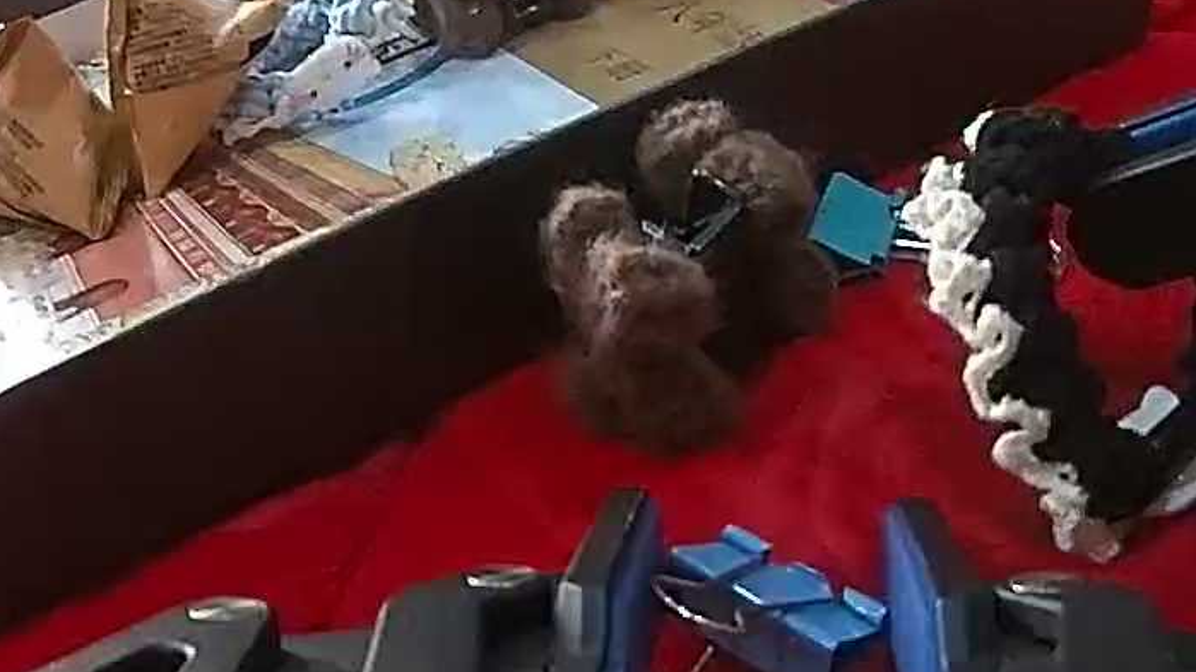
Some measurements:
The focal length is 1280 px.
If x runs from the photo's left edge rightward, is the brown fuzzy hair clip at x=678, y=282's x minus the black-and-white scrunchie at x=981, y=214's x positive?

No.

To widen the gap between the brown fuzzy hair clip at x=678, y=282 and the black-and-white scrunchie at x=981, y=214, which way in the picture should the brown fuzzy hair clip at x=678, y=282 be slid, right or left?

Left.

